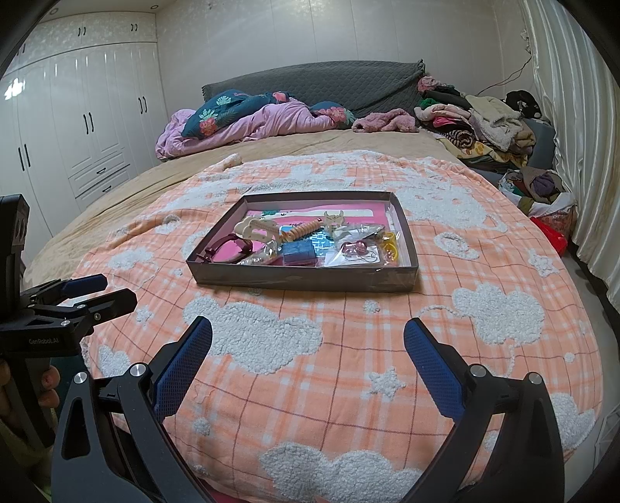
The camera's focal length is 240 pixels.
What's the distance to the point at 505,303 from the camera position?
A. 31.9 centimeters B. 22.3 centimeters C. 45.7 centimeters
B. 22.3 centimeters

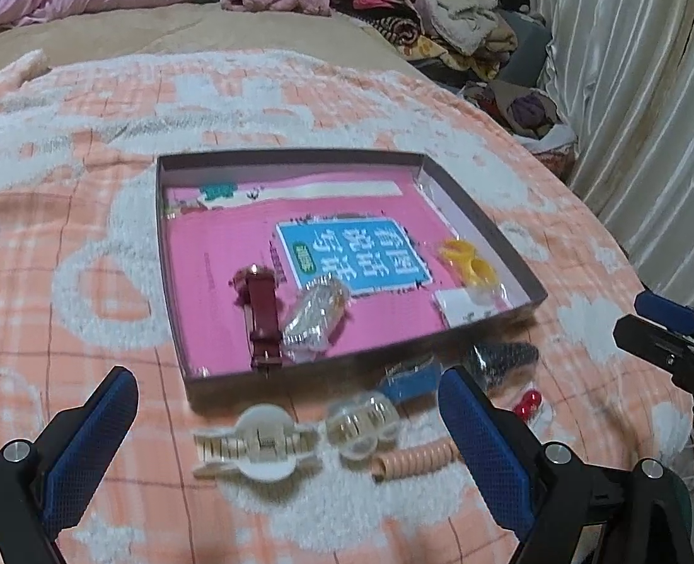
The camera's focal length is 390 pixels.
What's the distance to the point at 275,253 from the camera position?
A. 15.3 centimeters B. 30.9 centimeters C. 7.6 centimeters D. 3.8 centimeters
B. 30.9 centimeters

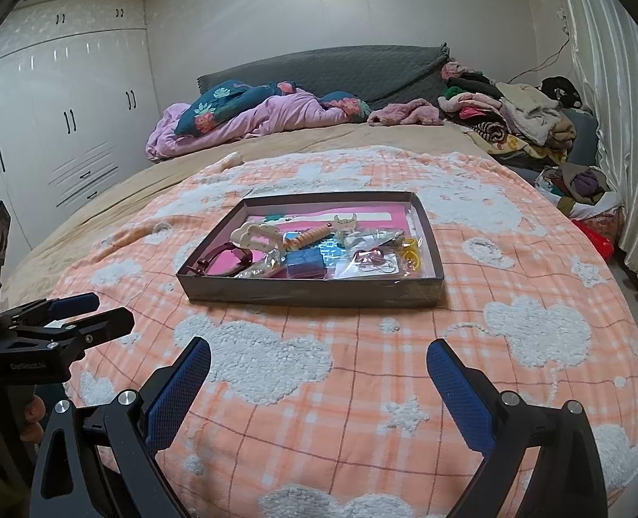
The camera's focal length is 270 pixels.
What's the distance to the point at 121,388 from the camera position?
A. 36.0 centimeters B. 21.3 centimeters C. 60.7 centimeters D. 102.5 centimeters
B. 21.3 centimeters

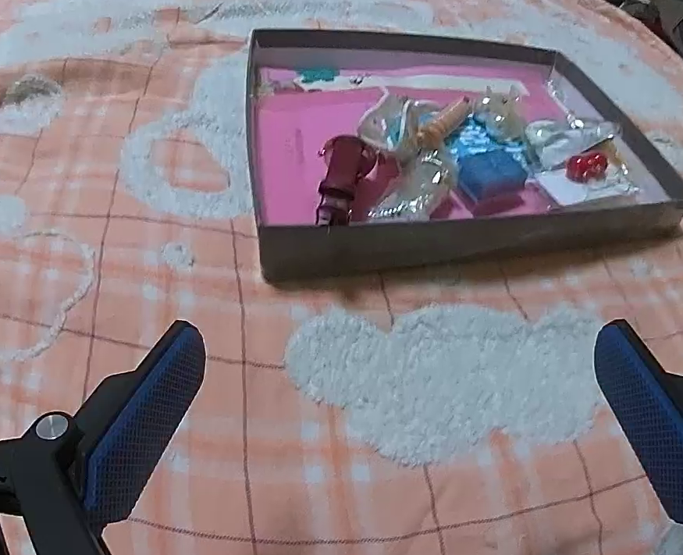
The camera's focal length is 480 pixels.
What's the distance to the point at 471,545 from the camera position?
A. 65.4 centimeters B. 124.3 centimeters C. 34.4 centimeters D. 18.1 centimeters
D. 18.1 centimeters

